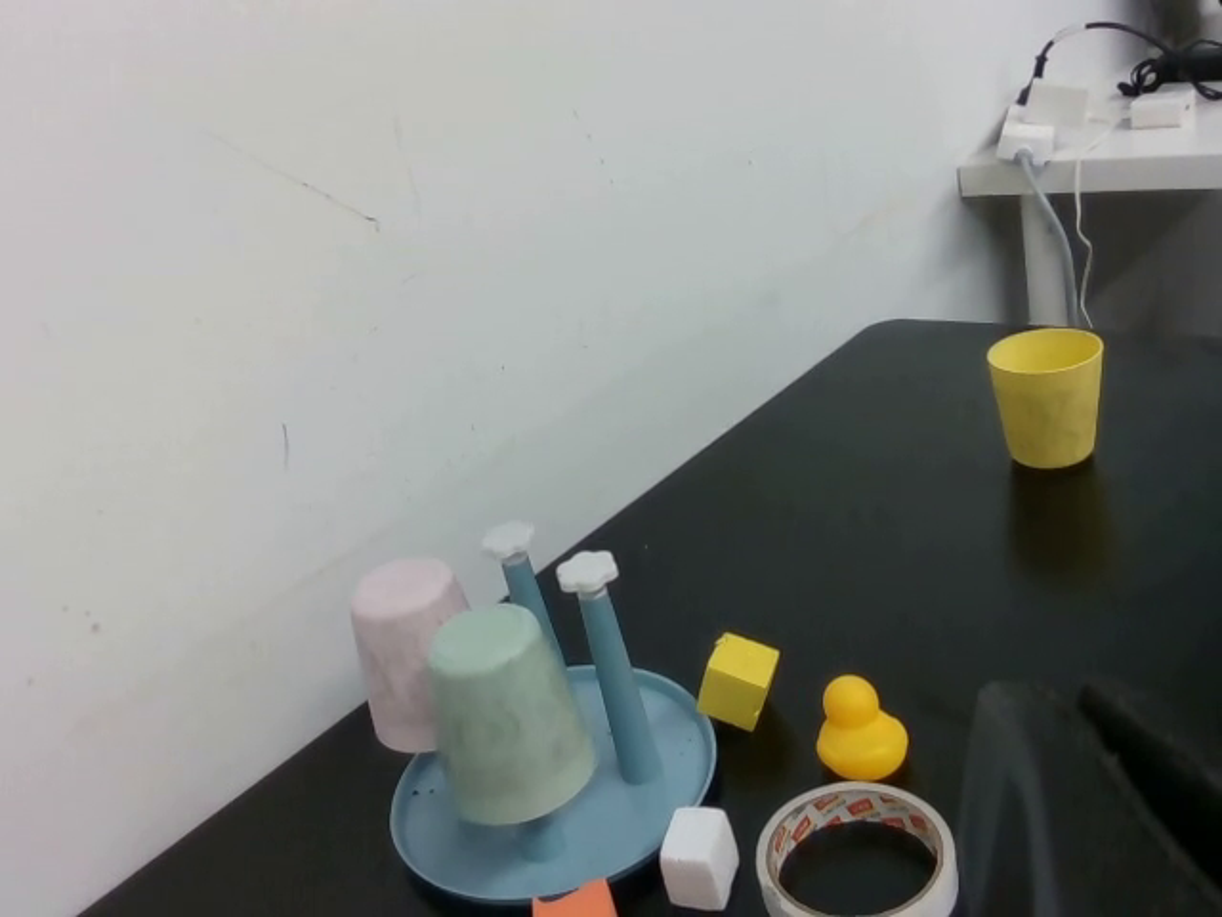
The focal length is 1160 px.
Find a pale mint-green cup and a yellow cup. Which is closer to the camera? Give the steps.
Pale mint-green cup: pixel (508, 709), depth ~ 53.0 cm
Yellow cup: pixel (1043, 394), depth ~ 83.6 cm
Compare the depths: 53.0 < 83.6
Closer: pale mint-green cup
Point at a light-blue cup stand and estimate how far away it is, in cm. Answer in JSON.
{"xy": [659, 723], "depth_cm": 68.1}
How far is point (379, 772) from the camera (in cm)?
70.5
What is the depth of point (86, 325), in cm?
62.7
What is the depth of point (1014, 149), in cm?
127.1
